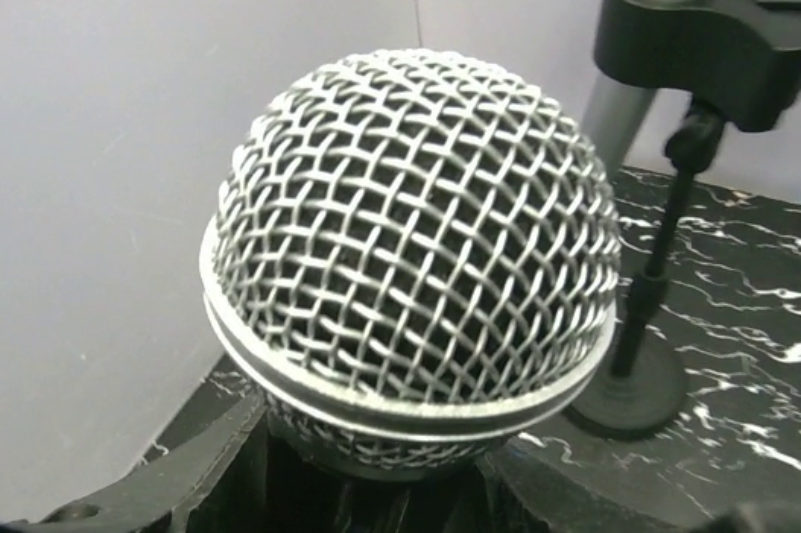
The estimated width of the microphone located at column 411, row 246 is 6 cm.
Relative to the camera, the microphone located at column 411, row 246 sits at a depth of 7 cm.
